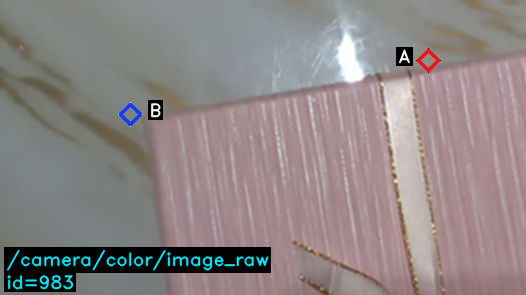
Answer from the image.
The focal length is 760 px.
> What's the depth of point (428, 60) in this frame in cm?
29.1 cm
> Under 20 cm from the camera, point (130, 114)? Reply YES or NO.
NO
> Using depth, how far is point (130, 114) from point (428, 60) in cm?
11.7 cm
